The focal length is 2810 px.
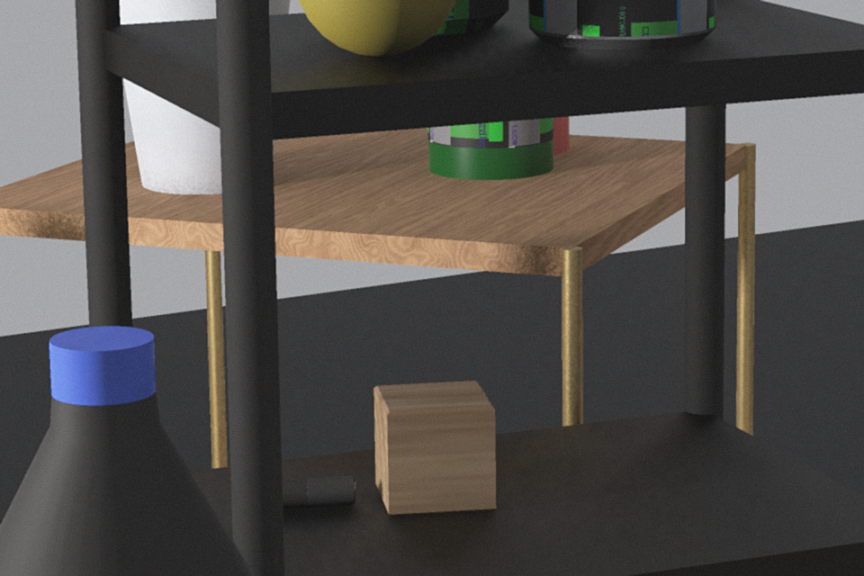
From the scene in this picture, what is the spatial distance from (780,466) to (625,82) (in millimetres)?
225

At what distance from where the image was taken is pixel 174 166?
1287 mm

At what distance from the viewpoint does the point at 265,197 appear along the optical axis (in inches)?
34.79

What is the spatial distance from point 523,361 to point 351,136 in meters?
4.117

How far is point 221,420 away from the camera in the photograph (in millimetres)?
1543

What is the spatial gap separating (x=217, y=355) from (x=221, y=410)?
32 mm

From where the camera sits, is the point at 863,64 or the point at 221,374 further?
the point at 221,374

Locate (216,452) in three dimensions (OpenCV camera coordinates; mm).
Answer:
(-119, 90, 1547)

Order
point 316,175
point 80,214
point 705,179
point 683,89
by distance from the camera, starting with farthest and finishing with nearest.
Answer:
1. point 316,175
2. point 80,214
3. point 705,179
4. point 683,89

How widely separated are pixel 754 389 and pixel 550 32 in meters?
4.382

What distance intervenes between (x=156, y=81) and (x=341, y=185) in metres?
0.331

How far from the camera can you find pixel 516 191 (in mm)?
1286

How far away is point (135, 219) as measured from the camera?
1239 mm

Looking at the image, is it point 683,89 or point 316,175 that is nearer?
point 683,89

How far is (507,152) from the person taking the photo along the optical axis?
1.312 meters

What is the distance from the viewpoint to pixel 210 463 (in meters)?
4.878

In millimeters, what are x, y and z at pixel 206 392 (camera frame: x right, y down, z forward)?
(-428, 199, 5344)

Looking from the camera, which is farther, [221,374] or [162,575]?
[221,374]

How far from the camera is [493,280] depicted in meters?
6.251

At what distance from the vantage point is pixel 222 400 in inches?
60.68

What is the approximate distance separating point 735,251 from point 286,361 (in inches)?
54.46

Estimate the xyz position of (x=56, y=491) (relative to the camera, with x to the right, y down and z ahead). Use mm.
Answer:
(-107, 58, 800)

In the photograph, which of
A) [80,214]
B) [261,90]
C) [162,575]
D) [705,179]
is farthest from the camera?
[80,214]
